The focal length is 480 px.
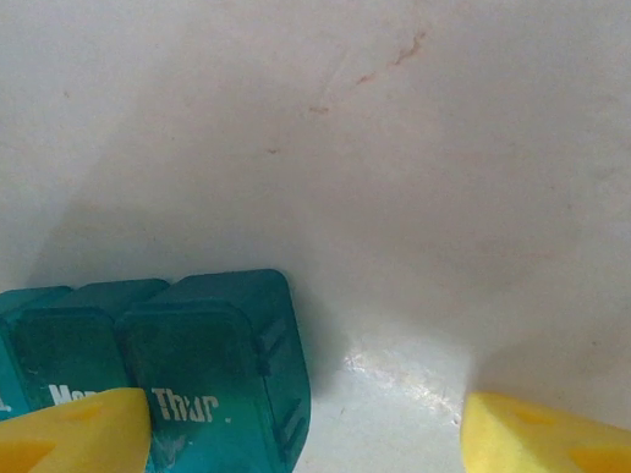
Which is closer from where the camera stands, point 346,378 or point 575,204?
point 575,204

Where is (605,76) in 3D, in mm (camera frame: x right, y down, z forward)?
(44, -24, 74)

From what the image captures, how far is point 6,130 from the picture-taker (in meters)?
0.112

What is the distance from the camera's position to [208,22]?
90mm

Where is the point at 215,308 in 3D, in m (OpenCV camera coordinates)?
(-0.017, 0.012, 0.082)

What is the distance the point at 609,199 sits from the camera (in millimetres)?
78

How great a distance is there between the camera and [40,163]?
0.365 feet

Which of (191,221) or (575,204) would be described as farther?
(191,221)

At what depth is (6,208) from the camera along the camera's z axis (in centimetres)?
11.9

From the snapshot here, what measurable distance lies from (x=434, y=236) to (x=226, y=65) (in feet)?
0.166

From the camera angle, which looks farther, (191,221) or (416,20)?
(191,221)

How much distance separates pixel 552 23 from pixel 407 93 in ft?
0.077

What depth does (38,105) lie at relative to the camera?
0.107 metres

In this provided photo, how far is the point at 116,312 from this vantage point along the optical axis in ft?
0.297

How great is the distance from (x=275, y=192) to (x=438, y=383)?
5.0 centimetres

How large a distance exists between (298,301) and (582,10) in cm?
7.0

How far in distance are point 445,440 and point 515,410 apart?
2.3 centimetres

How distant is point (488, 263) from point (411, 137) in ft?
0.086

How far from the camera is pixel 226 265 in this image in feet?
0.340

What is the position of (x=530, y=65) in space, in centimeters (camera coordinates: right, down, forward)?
(3.4, -2.7, 7.6)

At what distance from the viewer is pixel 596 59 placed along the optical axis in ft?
0.241
